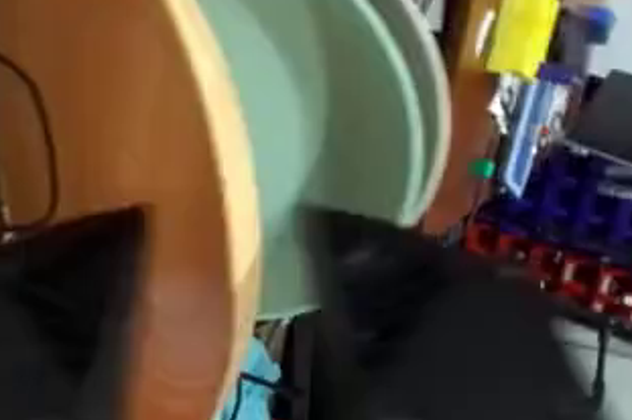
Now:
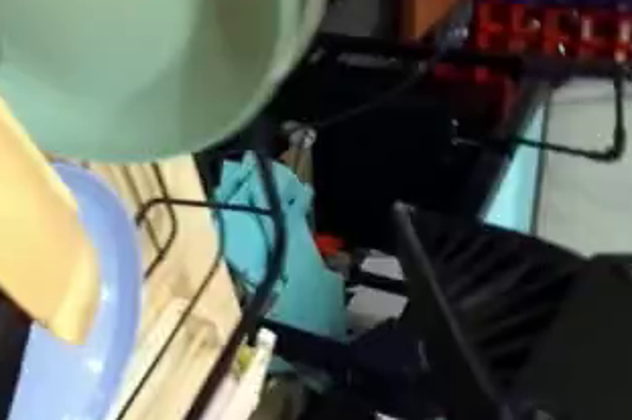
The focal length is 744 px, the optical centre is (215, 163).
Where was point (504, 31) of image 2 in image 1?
[490, 256]
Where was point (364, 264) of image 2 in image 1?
out of view
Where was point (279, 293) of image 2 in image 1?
out of view
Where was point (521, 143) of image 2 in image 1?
hidden
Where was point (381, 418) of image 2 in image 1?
out of view
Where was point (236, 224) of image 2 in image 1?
hidden
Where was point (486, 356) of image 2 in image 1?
on the gripper
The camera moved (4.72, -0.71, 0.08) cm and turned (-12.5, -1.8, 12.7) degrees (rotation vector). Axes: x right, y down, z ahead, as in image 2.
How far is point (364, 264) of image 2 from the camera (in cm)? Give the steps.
In image 1: out of view, so can't triangulate
Depth ≈ 323.8 cm
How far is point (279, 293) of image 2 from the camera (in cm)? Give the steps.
In image 1: out of view, so can't triangulate
Depth ≈ 192.1 cm
